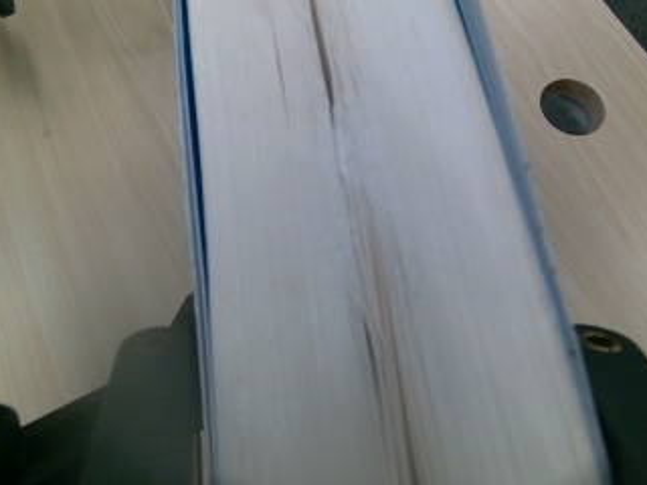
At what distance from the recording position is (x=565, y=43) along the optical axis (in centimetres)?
35.3

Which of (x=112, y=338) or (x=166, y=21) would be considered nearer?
(x=112, y=338)

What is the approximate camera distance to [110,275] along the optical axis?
28.1 centimetres

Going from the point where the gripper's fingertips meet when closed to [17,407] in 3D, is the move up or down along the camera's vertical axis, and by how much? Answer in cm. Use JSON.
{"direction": "down", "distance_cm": 9.1}

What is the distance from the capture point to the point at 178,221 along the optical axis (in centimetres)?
29.5

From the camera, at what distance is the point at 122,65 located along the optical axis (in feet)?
1.071

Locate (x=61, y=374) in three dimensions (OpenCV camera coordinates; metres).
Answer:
(-0.161, 0.082, 0.263)

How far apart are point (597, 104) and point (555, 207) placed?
98mm

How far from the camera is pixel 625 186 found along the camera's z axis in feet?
1.047

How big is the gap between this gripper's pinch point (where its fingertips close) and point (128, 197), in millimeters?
235

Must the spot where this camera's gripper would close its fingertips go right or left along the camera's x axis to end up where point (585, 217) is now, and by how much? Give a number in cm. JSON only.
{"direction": "right", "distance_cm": 17.7}

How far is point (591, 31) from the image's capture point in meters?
0.358

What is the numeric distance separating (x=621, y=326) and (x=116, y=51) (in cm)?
40.8

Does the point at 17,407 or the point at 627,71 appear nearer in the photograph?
the point at 17,407

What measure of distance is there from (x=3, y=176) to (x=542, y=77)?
1.321 feet

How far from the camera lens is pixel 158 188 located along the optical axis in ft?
0.985

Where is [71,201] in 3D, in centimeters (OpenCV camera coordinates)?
(-17.3, -2.8, 29.4)

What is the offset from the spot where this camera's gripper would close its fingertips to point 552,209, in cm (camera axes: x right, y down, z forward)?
(15.5, -3.2, 19.8)

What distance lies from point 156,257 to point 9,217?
4.19 inches

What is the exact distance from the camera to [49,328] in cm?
27.0

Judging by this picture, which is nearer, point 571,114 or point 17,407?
point 17,407

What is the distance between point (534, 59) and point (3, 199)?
405mm

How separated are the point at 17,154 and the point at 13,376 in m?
0.153

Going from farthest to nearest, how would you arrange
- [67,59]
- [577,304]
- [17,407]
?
[67,59], [577,304], [17,407]

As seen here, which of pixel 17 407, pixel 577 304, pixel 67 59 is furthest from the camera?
pixel 67 59

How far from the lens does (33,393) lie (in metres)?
0.259

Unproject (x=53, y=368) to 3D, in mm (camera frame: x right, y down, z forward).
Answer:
(-167, 78, 263)
